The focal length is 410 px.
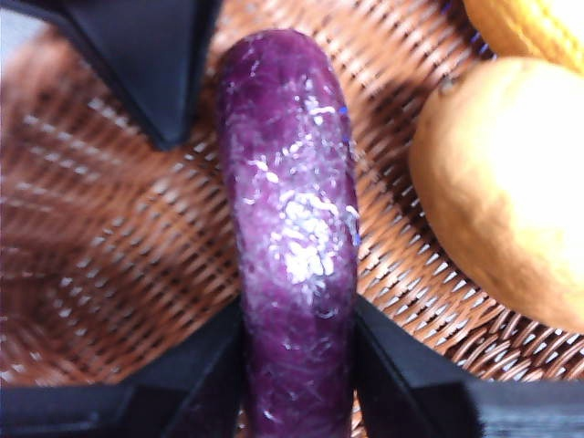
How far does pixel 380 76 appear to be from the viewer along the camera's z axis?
0.167 metres

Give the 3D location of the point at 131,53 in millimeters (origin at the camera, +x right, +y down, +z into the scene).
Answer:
(-46, -45, 114)

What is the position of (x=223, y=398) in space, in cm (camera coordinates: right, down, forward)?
(-1.5, 3.6, 8.3)

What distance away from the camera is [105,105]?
0.138m

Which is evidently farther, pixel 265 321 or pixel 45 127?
pixel 45 127

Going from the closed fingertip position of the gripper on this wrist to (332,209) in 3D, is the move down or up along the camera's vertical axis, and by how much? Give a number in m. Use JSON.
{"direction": "up", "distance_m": 0.029}

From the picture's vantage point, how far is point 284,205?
8.6 centimetres

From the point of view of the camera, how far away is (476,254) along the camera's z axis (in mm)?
137

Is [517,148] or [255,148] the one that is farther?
[517,148]

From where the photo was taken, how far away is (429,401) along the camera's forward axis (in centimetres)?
6.2

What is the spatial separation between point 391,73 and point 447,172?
0.056 meters

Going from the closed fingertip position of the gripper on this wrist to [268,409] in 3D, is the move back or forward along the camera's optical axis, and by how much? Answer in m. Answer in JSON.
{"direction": "back", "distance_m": 0.035}

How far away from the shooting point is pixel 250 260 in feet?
0.293

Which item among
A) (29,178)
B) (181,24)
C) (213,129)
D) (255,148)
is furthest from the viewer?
(213,129)

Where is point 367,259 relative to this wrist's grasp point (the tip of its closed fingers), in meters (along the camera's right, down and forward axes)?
(0.029, -0.010, 0.043)

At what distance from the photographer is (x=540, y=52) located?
5.71 inches

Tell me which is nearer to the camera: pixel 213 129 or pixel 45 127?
pixel 45 127

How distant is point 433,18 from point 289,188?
0.121 m

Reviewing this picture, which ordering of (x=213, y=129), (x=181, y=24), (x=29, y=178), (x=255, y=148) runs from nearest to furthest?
(x=255, y=148)
(x=181, y=24)
(x=29, y=178)
(x=213, y=129)

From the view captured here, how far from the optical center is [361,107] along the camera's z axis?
16.8cm

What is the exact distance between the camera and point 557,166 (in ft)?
0.379

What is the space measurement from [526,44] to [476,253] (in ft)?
0.251

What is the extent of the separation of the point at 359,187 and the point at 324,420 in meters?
0.098

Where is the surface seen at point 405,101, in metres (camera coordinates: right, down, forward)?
(0.043, -0.048, 0.167)

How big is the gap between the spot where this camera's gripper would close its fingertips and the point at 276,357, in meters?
0.040

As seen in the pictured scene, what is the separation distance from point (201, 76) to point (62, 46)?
38mm

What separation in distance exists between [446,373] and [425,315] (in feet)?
0.323
